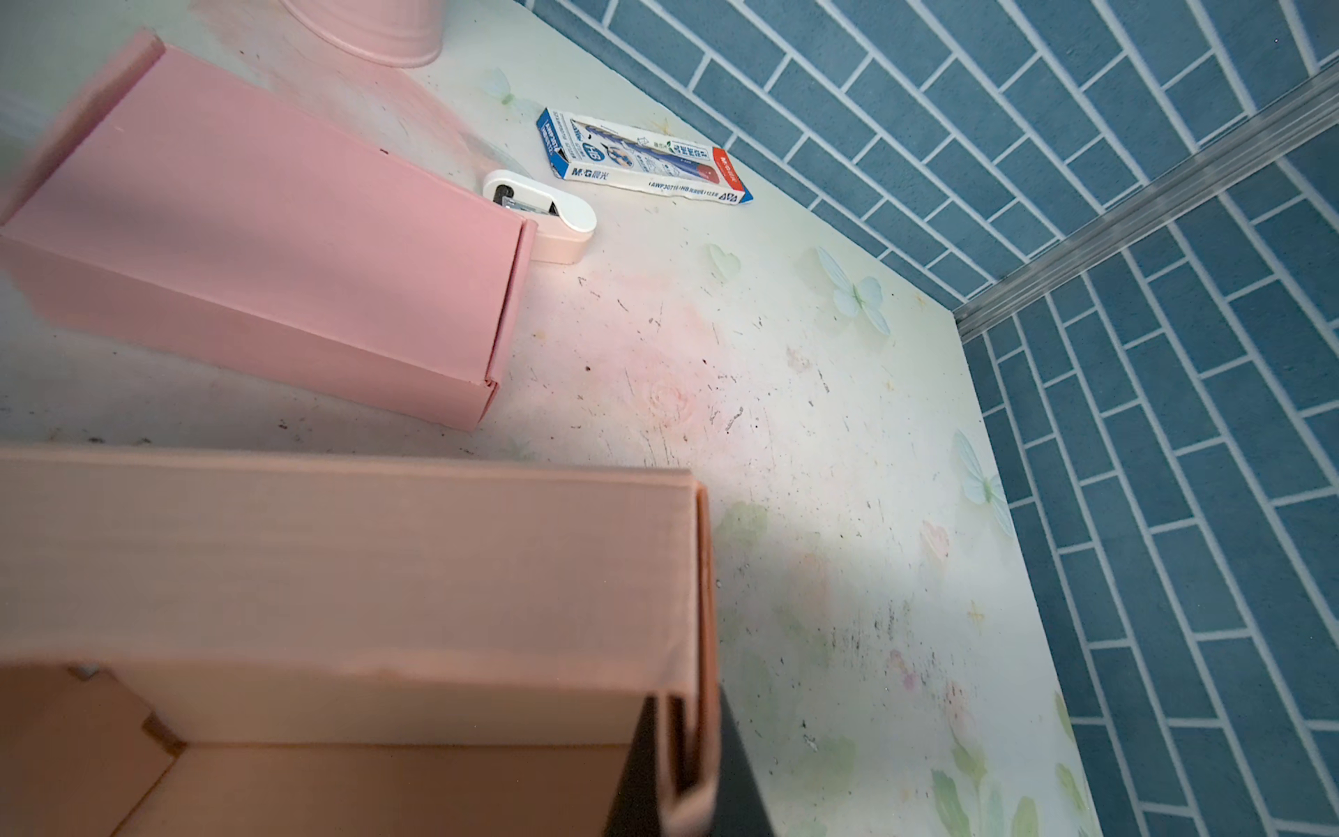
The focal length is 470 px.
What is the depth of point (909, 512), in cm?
42.2
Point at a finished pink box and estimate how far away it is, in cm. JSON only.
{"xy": [211, 231], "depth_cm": 17.2}
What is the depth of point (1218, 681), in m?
0.409
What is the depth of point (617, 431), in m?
0.286
